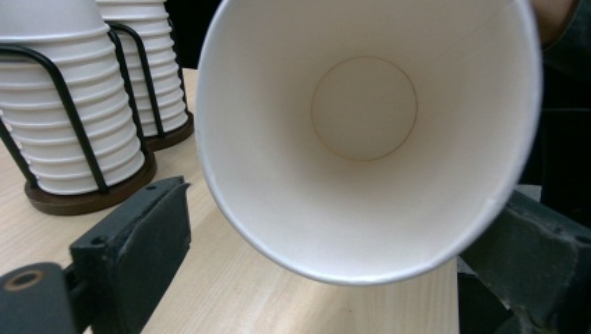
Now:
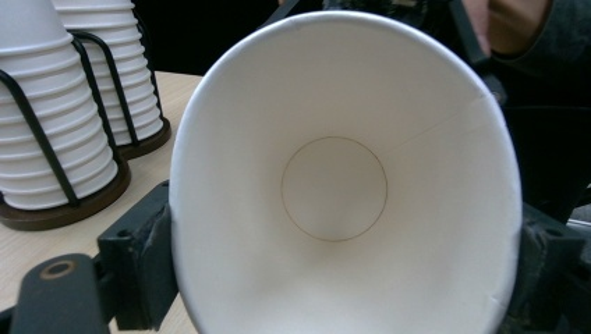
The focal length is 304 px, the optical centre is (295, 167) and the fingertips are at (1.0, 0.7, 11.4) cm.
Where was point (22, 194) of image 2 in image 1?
[56, 179]
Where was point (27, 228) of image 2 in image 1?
[58, 213]
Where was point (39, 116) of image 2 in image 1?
[76, 102]
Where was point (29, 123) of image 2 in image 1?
[67, 109]
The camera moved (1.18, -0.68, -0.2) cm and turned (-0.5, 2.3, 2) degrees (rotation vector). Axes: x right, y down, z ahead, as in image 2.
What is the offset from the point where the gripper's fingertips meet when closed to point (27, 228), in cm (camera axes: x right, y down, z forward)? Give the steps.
In image 1: (58, 213)
Lens distortion: small
Corrected for the turn = (58, 213) rotated by (0.5, -2.3, -2) degrees = (40, 220)
Disparity in x = 40 − 27 = 13 px
Pixels from centre = 40 − 295 = -255 px
Depth = (focal length × move right − pixels from centre × move ahead) ÷ disparity = (304 × 1.18 − (-255) × (-0.2)) ÷ 13 = (358.72 − 51) ÷ 13 = 307.72 ÷ 13 = 23.7 cm
Right of the camera ≈ -21.2 cm
Down from the camera ≈ 4.9 cm
Offset = (right, down, depth) − fingertips = (-21.2, 4.9, 23.7) − (1.0, 0.7, 11.4) = (-22.2, 4.2, 12.3) cm
Between the fingers? no
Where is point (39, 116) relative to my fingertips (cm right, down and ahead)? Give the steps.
In image 1: (76, 102)
Lens distortion: small
Corrected for the turn = (76, 102) rotated by (0.5, -2.3, -2) degrees = (54, 105)
Disparity in x = 54 − 39 = 15 px
Pixels from centre = 54 − 295 = -241 px
Depth = (focal length × move right − pixels from centre × move ahead) ÷ disparity = (304 × 1.18 − (-241) × (-0.2)) ÷ 15 = (358.72 − 48.2) ÷ 15 = 310.52 ÷ 15 = 20.7 cm
Right of the camera ≈ -17.7 cm
Down from the camera ≈ -3.5 cm
Offset = (right, down, depth) − fingertips = (-17.7, -3.5, 20.7) − (1.0, 0.7, 11.4) = (-18.7, -4.2, 9.3) cm
Between the fingers? no
